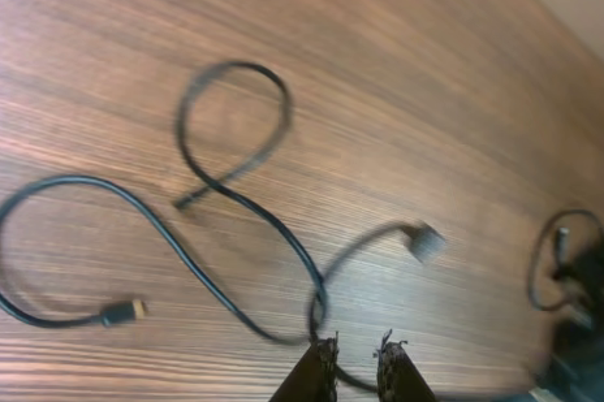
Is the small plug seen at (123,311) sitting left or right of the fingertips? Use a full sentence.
Relative to the end effector, the small plug seen at (123,311) falls on the left.
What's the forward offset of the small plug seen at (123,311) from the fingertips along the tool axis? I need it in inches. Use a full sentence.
Looking down the gripper's axis, the fingertips are behind the small plug seen at (123,311) by 7.2 inches.
